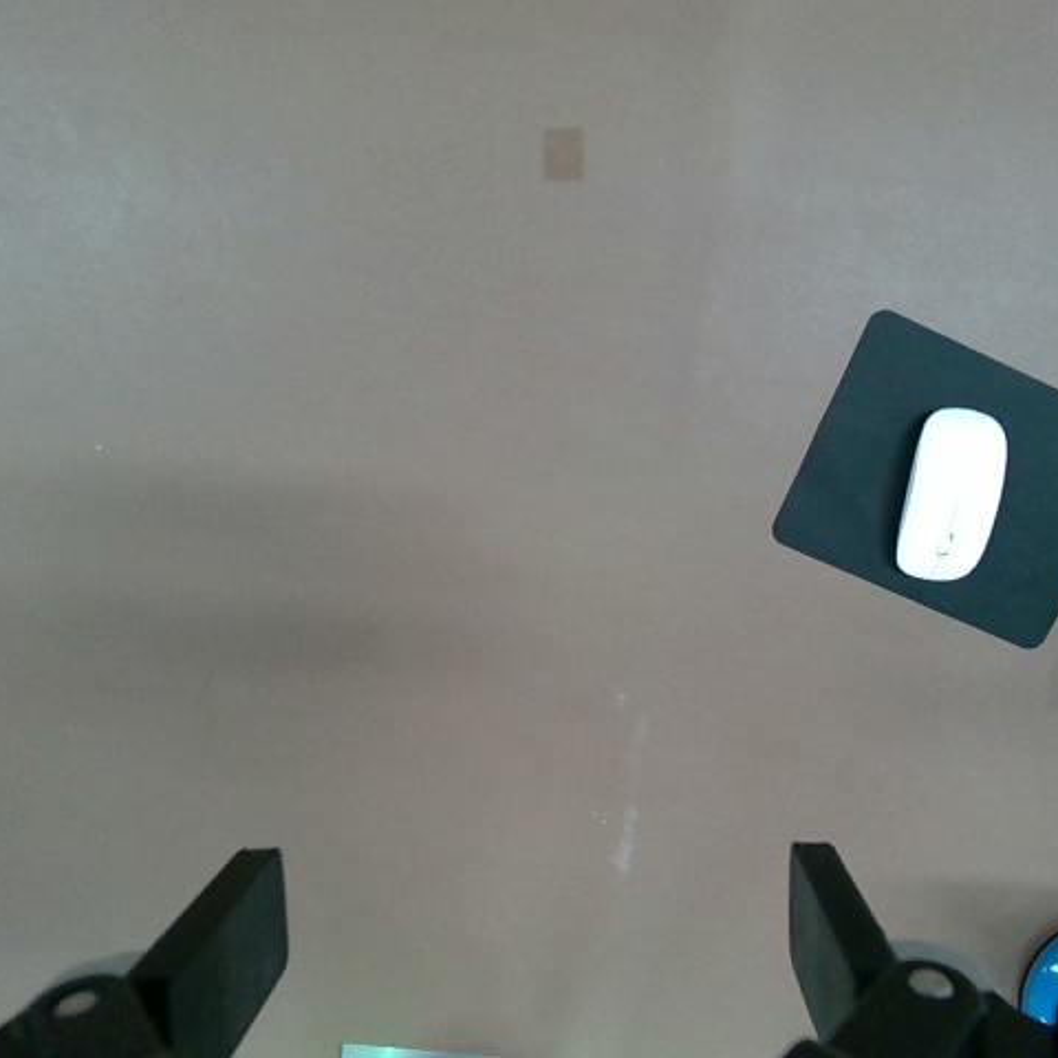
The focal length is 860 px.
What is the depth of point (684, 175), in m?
0.518
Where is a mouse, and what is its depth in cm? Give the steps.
Location: (964, 450)
Edges: (934, 580), (972, 410)
Size in the image = √((972 - 934)² + (580 - 410)²) = 174 px
Actual size ≈ 11.2 cm
Depth = focal length × actual size / size in the image = 860 × 11.2 / 174 = 55.4 cm
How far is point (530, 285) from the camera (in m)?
0.529
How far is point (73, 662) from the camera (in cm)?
57.1
